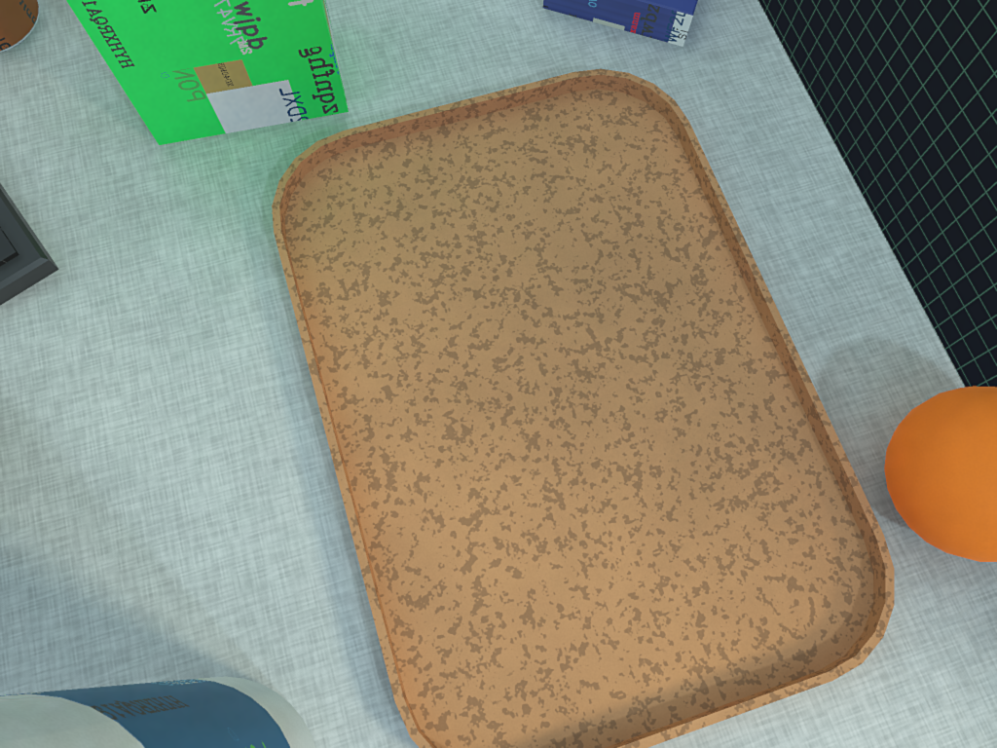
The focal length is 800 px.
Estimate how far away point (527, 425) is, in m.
0.374
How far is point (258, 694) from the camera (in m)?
0.311
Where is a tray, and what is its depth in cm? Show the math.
Pixel: (571, 424)
Edge pixels: (503, 90), (671, 738)
Span in the image = sqrt((671 - 503)^2 + (738 - 90)^2) = 669 px
Physical span ≈ 31.8 cm
Depth = focal length * physical span / span in the image = 800 * 31.8 / 669 = 38.0 cm
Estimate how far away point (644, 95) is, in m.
0.431
